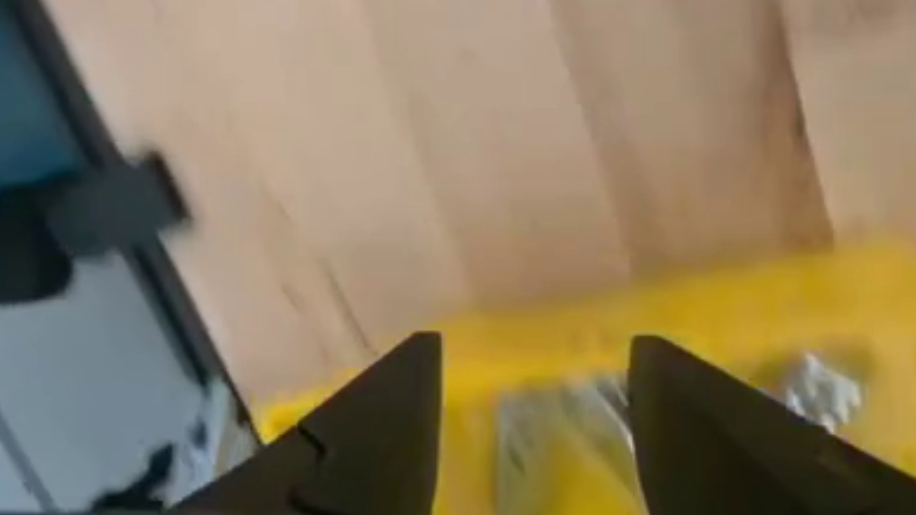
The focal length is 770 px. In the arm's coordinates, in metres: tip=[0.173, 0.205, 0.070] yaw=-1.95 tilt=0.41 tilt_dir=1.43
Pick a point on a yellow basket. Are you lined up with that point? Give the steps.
Yellow basket: at (839, 298)
Where the gripper would land: (659, 169)
Gap right in the image ≈ 0.040 m
Gap up in the image ≈ -0.010 m
Image right, in the arm's axes = (cos(yaw), sin(yaw)) = (cos(-1.95), sin(-1.95)) = (-0.370, -0.929)
Image up, in the arm's axes = (-sin(yaw), cos(yaw)) = (0.929, -0.370)
Move = gap right × image right + gap up × image up = 0.040 × (-0.370, -0.929) + (-0.010) × (0.929, -0.370) = (-0.024, -0.033) m
New position = tip + move = (0.173, 0.205) + (-0.024, -0.033) = (0.149, 0.172) m
Length of the move = √((-0.024)² + (-0.033)²) = 0.041 m
Lined up (within 0.02 m)? 0.041 ≥ 0.02, so no
